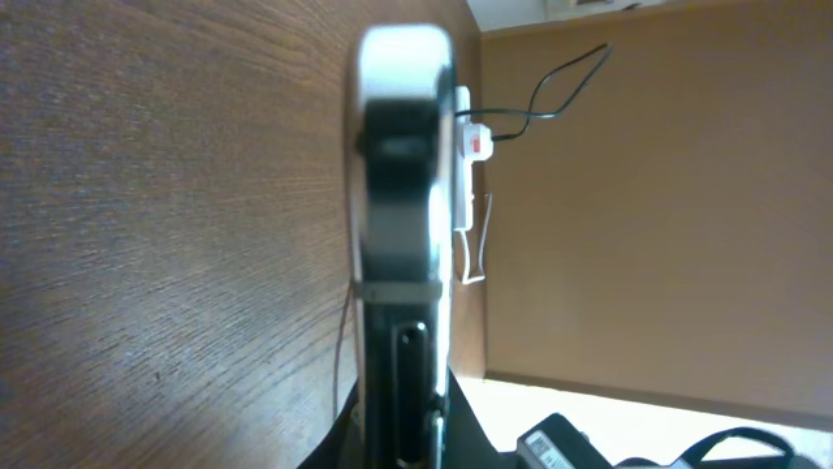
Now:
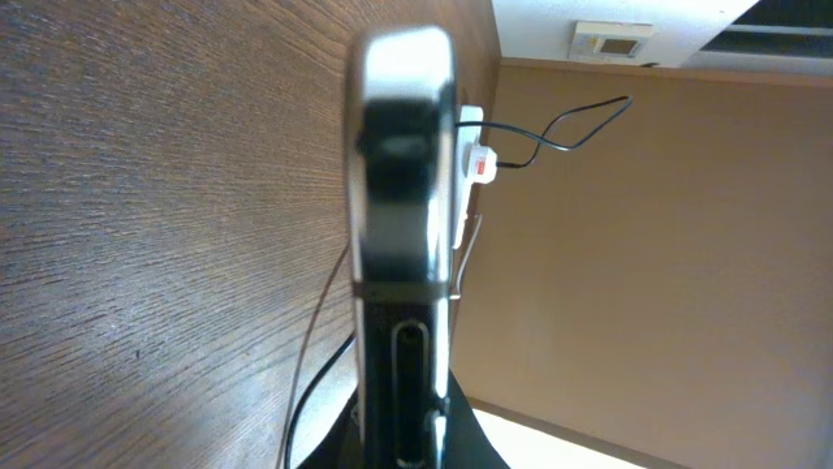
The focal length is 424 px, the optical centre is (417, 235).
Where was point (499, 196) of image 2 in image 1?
[504, 167]
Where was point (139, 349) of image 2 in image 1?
[159, 372]
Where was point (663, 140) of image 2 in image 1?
[658, 79]
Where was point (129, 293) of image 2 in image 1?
[137, 321]
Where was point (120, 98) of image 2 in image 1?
[88, 143]
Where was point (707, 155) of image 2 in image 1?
[708, 85]
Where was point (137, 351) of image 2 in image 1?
[156, 373]
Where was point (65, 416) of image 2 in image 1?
[101, 441]
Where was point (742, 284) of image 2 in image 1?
[770, 208]
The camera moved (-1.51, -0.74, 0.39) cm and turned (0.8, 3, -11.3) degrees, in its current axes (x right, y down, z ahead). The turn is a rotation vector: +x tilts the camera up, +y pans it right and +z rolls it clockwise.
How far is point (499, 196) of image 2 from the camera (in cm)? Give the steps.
In image 1: (504, 167)
Lens distortion: small
Corrected for the turn = (504, 167) rotated by (-0.8, -3, 11.3) degrees = (492, 190)
Parallax in x = 492 − 499 = -7 px, too small to triangulate
Depth ≈ 95.3 cm
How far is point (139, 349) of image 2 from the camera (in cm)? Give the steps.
In image 1: (159, 372)
Lens distortion: small
Corrected for the turn = (159, 372) rotated by (-0.8, -3, 11.3) degrees = (103, 326)
Parallax in x = 103 − 139 = -36 px
Pixels from centre = 103 − 417 = -314 px
Depth = (focal length × move right − pixels from centre × move ahead) / parallax = (424 × (-1.51) − (-314) × 0.39) / (-36) = (-640.24 − (-122.46)) / (-36) = -517.78 / (-36) = 14.4 cm
